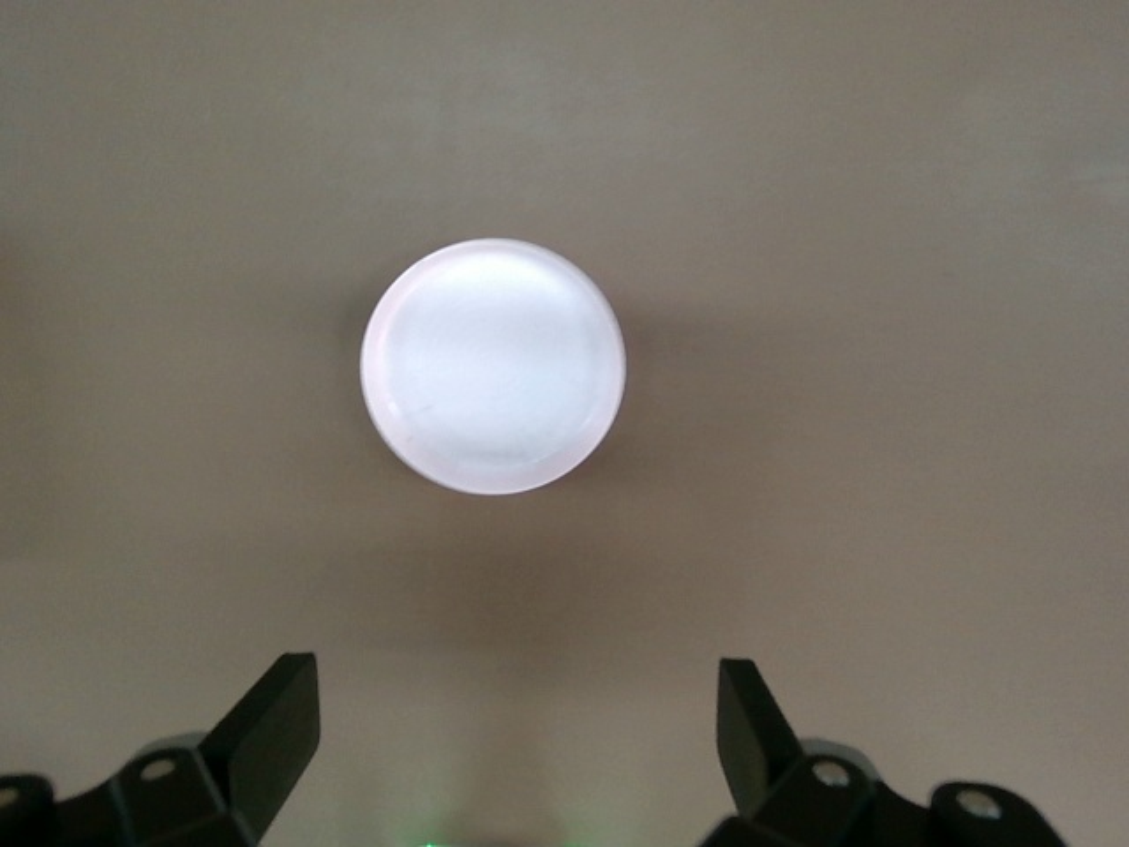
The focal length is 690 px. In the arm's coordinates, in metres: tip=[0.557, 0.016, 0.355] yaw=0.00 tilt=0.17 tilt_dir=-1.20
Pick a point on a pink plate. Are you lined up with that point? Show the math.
Pink plate: at (493, 367)
Going straight down, the gripper lands at: (518, 376)
Gap right in the image: about -0.019 m
Gap up in the image: about 0.007 m
Image right, in the arm's axes = (cos(yaw), sin(yaw)) = (cos(0.00), sin(0.00)) = (1.000, 0.000)
Image up, in the arm's axes = (-sin(yaw), cos(yaw)) = (0.000, 1.000)
Move = gap right * image right + gap up * image up = -0.019 * (1.000, 0.000) + 0.007 * (0.000, 1.000) = (-0.019, 0.007) m
Target = tip + move = (0.557, 0.016) + (-0.019, 0.007) = (0.538, 0.023) m
Distance to move = sqrt((-0.019)^2 + 0.007^2) = 0.02025 m
Lined up (within 0.02 m)? 0.02025 >= 0.02, so no
